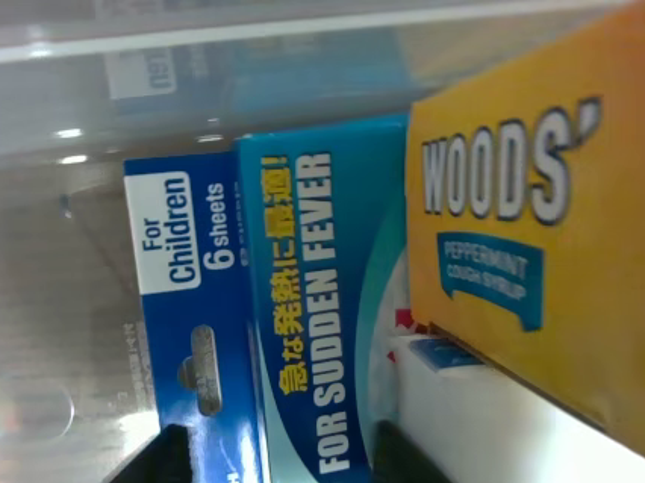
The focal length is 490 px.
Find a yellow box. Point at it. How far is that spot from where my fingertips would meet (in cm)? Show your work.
Where the fingertips would meet: pixel (263, 447), depth: about 9.5 cm
Yellow box: pixel (579, 150), depth: about 4.6 cm
Forward = object depth - fingertip depth = 4.6 - 9.5 = -4.9 cm
Right of the fingertips: about 3.0 cm
Down from the fingertips: about -4.5 cm
Distance = sqrt(forward^2 + right^2 + down^2) = sqrt((-4.9)^2 + 3.0^2 + (-4.5)^2) = 7.3 cm
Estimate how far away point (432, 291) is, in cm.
8.3
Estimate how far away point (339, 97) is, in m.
0.112
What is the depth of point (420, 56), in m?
0.112
